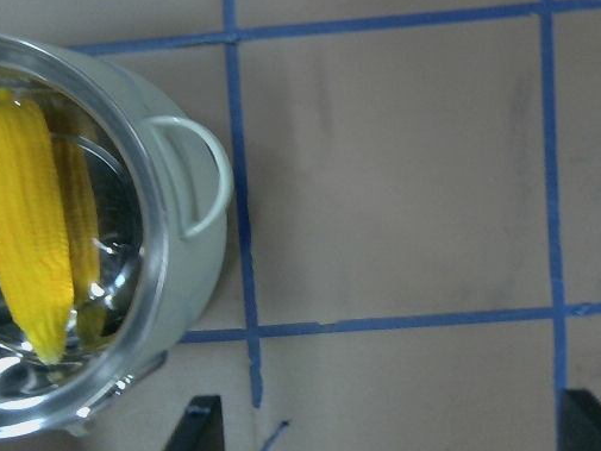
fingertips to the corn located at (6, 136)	31.5 centimeters
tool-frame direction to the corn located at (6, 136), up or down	up
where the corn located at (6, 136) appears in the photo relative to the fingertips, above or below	above
